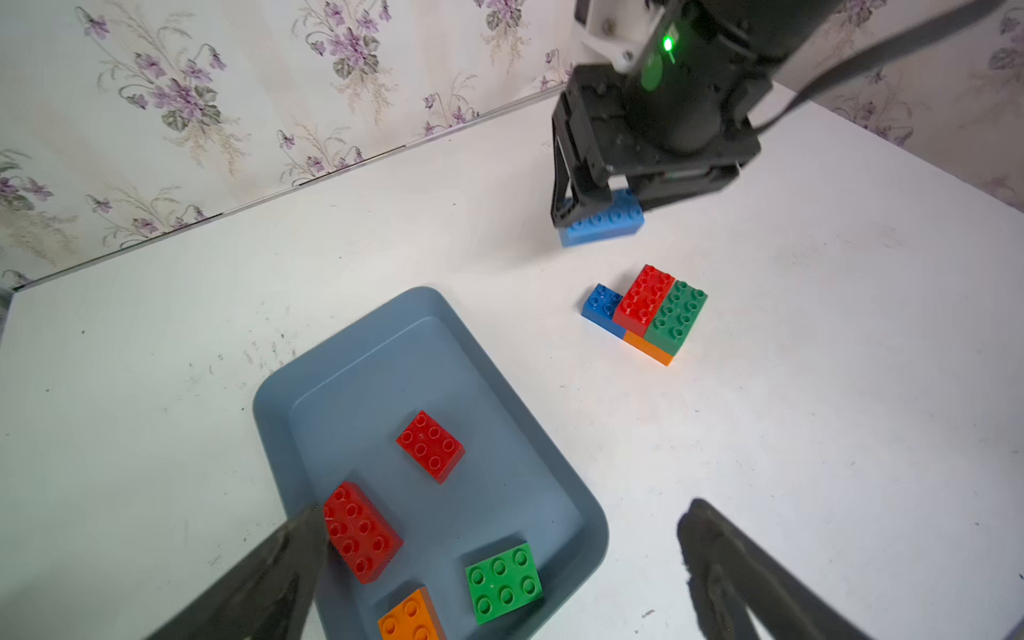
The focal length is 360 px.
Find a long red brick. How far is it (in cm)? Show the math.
Pixel: (360, 532)
Edge pixels: (329, 497), (385, 566)
Size in pixels = √((385 - 329)² + (566 - 497)²) = 89 px
Actual size ≈ 6.7 cm
Depth = focal length × actual size / size in pixels = 360 × 6.7 / 89 = 27.1 cm
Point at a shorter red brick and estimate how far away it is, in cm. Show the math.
Pixel: (431, 446)
Edge pixels: (408, 426), (454, 467)
Size in pixels = √((454 - 408)² + (467 - 426)²) = 62 px
Actual size ≈ 5.1 cm
Depth = focal length × actual size / size in pixels = 360 × 5.1 / 62 = 29.6 cm
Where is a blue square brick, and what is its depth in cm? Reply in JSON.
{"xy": [601, 303], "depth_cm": 36.6}
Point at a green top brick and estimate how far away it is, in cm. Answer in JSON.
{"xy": [676, 316], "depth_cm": 32.9}
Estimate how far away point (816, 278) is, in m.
0.388
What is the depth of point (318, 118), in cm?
51.2
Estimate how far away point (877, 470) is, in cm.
29.0
